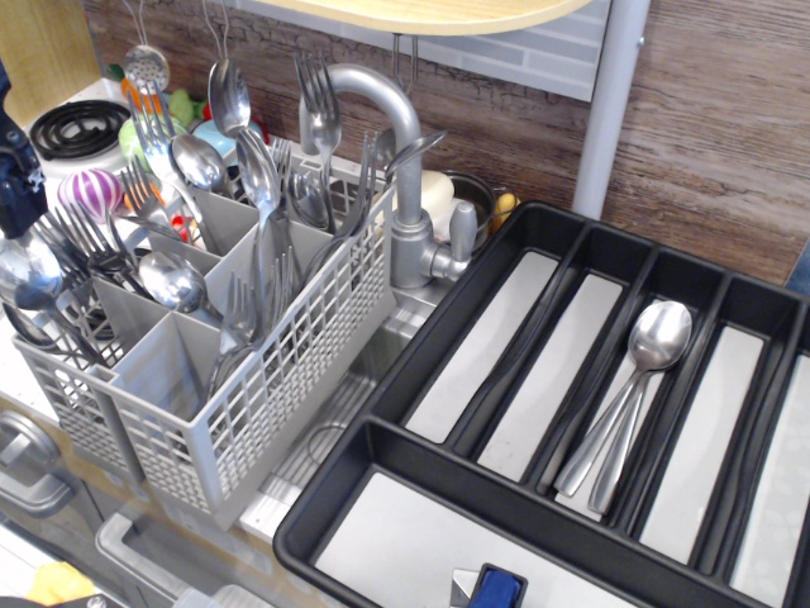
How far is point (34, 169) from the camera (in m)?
0.387
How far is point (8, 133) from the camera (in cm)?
37.5
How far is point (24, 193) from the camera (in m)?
0.397
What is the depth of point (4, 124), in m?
0.378
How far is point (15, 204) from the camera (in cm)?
39.5
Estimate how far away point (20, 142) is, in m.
0.372
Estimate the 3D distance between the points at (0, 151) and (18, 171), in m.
0.018
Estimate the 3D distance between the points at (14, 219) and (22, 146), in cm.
5.0
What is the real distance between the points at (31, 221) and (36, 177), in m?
0.045
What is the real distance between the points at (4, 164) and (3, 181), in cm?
0.9
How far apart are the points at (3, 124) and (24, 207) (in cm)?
5.2
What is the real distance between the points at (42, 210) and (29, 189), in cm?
4.3
